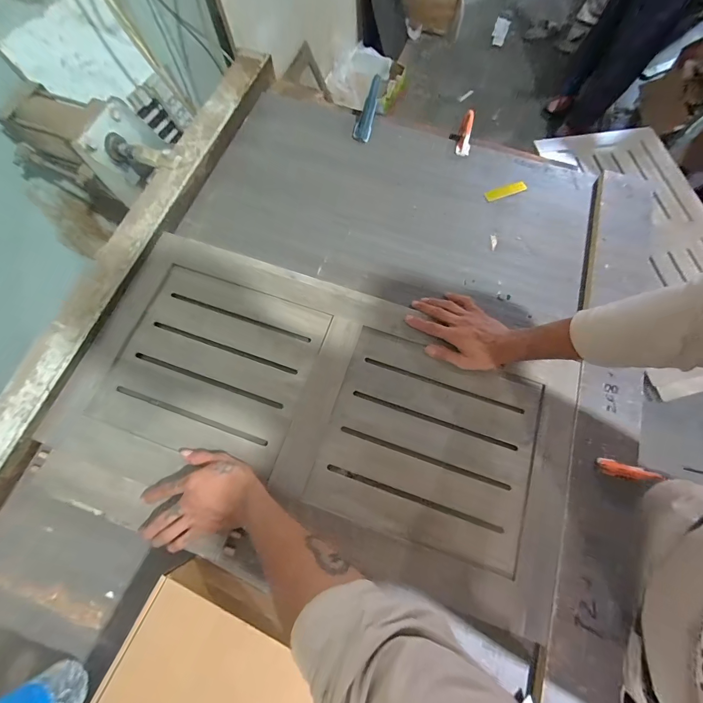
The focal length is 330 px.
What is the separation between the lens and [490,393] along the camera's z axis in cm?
51.9

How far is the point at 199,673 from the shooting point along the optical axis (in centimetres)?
37.8

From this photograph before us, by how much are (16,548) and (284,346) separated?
17.79 inches

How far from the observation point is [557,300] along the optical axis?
1.887 ft

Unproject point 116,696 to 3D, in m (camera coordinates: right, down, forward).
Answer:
(-0.252, 0.370, 0.351)

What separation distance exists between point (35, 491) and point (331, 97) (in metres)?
1.827

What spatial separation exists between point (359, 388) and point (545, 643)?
40.1 cm

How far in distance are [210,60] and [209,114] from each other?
60.5cm

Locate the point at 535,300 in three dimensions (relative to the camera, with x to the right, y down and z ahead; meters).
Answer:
(0.324, -0.090, 0.576)

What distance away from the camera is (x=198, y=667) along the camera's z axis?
37.8 centimetres

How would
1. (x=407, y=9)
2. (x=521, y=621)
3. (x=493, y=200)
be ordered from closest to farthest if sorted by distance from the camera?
(x=521, y=621)
(x=493, y=200)
(x=407, y=9)

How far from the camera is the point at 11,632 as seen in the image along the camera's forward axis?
1.383ft

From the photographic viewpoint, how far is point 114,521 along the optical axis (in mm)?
458

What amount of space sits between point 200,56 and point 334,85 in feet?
2.740

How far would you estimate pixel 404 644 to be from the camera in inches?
8.23

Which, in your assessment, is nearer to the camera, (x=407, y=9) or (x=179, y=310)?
(x=179, y=310)

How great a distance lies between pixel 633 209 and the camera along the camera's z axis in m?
0.628

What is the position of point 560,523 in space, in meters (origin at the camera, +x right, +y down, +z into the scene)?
(0.290, 0.239, 0.454)

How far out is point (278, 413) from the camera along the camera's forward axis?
50.6cm

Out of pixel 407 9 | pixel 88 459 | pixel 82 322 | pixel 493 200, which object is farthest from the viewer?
pixel 407 9

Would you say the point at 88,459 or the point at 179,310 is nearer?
the point at 88,459

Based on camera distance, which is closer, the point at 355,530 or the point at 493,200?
the point at 355,530

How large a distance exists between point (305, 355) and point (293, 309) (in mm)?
84
